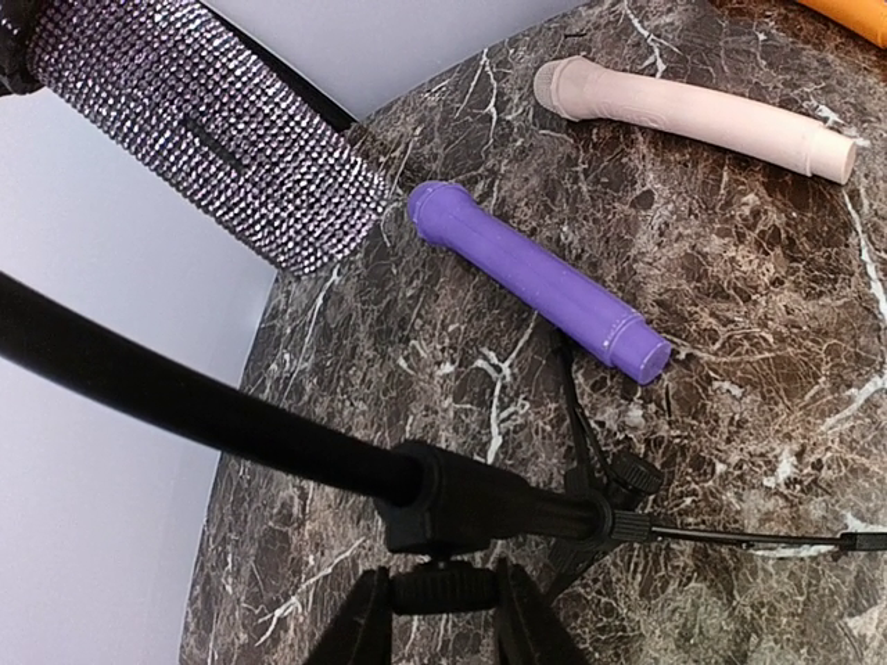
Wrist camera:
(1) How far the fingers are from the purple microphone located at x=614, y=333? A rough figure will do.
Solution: The straight-line distance between the gripper tips and the purple microphone located at x=614, y=333 is 0.16m.
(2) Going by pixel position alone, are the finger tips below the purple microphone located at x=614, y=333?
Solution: Yes.
